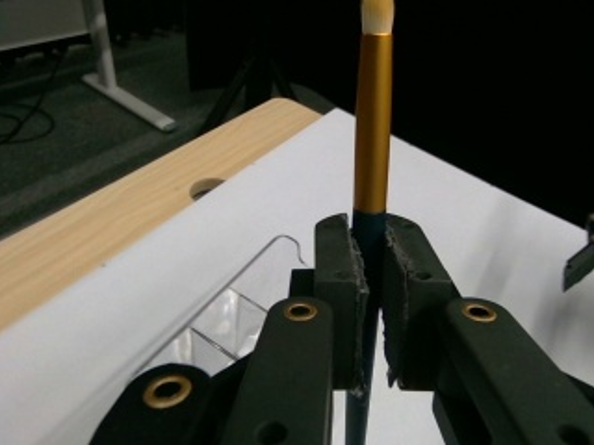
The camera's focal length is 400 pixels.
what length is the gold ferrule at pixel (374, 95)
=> 3.8 centimeters.
